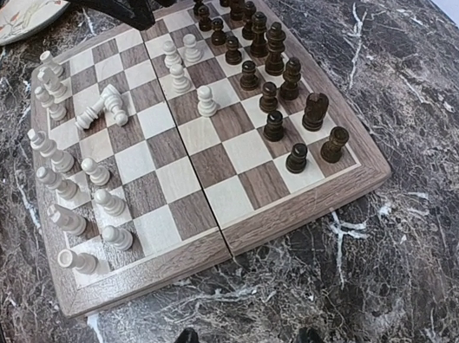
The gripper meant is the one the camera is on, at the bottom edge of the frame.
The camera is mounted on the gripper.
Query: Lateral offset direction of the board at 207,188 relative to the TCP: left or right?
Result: left
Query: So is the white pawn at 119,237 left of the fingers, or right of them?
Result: left
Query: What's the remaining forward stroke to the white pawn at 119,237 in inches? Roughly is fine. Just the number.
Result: 4
